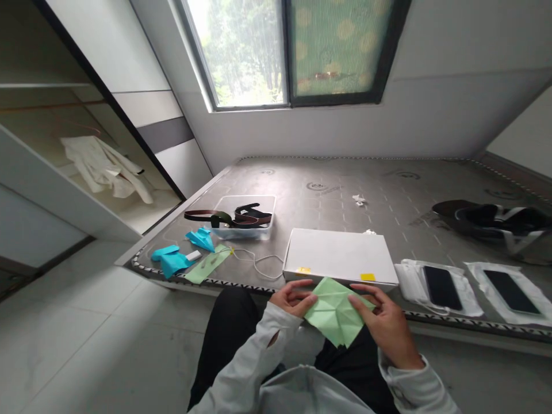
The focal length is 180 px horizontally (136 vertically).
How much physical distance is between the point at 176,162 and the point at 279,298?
1.60m

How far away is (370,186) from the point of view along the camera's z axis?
113.9 centimetres

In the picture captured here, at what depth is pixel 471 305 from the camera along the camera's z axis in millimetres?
557

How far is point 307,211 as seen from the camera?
3.348 ft

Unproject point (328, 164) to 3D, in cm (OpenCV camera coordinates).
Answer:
(44.9, -48.2, 148.1)

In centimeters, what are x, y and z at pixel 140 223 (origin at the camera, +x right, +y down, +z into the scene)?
(-110.0, 17.9, 149.4)

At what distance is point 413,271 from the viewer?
630mm

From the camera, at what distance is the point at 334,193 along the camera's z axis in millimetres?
1118

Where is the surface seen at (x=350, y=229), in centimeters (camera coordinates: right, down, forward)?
(36.5, 14.3, 86.8)

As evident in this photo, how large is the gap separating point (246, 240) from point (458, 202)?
1.00m

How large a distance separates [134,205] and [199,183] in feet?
2.11

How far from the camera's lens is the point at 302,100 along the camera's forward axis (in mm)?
1357

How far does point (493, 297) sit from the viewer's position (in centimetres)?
56.5

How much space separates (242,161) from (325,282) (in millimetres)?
1657

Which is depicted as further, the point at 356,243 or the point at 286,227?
the point at 286,227

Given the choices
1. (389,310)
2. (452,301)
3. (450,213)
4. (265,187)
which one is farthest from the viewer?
(265,187)

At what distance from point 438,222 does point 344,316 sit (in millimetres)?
854

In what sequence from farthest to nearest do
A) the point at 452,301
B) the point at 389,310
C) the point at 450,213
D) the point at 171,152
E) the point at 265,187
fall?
the point at 171,152 → the point at 265,187 → the point at 450,213 → the point at 452,301 → the point at 389,310

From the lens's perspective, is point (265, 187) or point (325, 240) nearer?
point (325, 240)

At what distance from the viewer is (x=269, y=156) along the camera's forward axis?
1742 millimetres

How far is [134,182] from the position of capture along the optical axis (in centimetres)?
137.7

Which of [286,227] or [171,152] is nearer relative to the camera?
[286,227]

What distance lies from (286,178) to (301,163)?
33.0 centimetres
